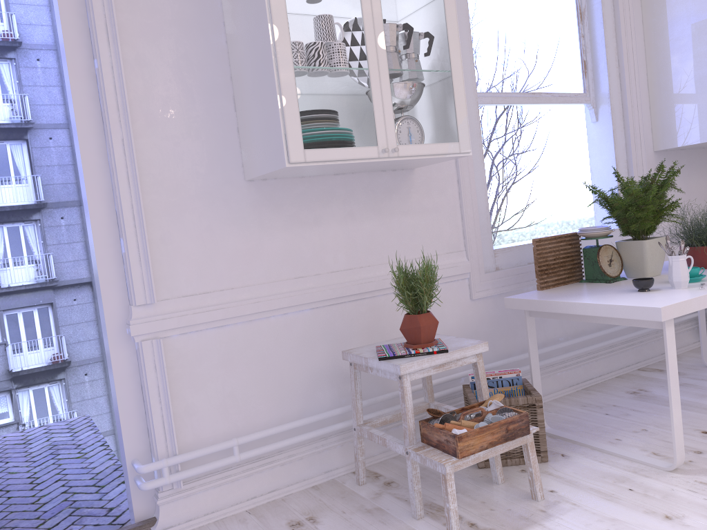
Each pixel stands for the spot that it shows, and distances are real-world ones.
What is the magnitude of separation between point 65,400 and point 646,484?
4534 millimetres

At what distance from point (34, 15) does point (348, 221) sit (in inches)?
155

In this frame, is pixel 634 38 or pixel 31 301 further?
pixel 31 301

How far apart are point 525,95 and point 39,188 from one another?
12.7 feet

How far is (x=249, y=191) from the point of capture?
2388mm

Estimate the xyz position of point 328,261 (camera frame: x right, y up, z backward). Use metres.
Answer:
(-0.11, 0.01, -2.56)

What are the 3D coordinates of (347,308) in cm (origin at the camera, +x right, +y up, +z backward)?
(-3, -19, -261)

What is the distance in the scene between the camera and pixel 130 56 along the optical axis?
85.1 inches

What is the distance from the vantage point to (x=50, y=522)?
7.87 feet

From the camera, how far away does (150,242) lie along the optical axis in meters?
2.20

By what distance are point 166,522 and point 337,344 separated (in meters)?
0.93

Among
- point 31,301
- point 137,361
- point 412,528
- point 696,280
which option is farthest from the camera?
point 31,301

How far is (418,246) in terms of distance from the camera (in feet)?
9.20

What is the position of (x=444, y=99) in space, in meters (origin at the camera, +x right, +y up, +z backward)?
(0.35, 0.64, -2.38)

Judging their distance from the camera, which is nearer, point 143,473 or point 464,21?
point 143,473

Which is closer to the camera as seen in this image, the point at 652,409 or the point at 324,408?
the point at 324,408

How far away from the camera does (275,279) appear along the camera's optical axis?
2443 mm

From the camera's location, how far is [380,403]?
2697mm

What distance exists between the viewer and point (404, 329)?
7.25 feet

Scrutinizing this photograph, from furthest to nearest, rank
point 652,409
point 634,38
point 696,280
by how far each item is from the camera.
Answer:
point 634,38, point 652,409, point 696,280

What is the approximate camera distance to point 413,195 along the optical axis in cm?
279

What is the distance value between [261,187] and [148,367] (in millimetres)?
799

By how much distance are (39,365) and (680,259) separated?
4.72 meters
